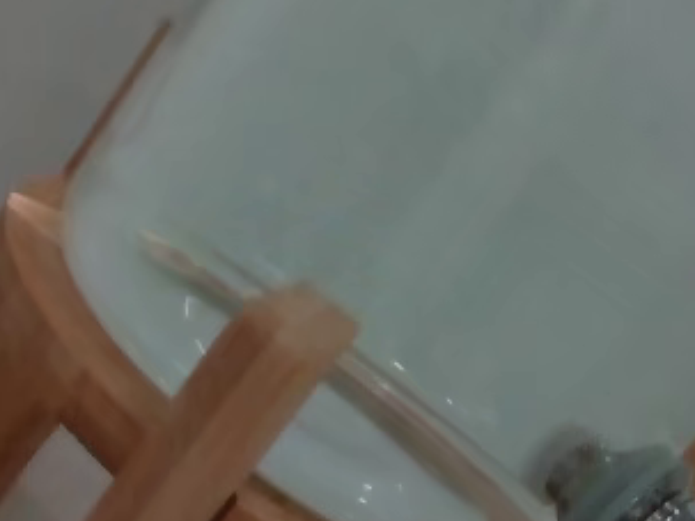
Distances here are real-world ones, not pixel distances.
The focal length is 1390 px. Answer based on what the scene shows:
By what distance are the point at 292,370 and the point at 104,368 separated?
0.175 ft

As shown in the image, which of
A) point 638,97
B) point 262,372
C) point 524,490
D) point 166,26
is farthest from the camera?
point 166,26

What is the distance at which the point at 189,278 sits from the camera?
293mm

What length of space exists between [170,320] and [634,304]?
92mm

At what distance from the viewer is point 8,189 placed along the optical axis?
41.6 centimetres

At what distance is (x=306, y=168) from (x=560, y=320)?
0.058 meters

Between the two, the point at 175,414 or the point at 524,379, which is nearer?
the point at 175,414

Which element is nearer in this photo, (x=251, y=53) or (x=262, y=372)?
(x=262, y=372)

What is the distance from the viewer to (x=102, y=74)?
16.11 inches

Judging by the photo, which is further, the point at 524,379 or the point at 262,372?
the point at 524,379

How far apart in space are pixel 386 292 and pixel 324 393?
44mm

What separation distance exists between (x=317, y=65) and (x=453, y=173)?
0.109ft

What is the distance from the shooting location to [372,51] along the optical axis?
0.261 meters

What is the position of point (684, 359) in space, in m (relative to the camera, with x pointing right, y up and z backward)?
(0.067, -0.020, -0.278)

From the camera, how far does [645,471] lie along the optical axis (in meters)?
0.272

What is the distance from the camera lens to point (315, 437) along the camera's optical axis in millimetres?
284

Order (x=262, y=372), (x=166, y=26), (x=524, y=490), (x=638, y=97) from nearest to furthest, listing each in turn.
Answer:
(x=262, y=372), (x=638, y=97), (x=524, y=490), (x=166, y=26)

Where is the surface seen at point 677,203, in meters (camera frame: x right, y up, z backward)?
(0.061, 0.011, -0.258)

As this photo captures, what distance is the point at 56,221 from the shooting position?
0.297 m

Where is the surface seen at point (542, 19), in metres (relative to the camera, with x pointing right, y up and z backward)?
(0.034, 0.043, -0.247)

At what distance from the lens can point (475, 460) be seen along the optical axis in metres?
0.296

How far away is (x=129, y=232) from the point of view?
0.298 m
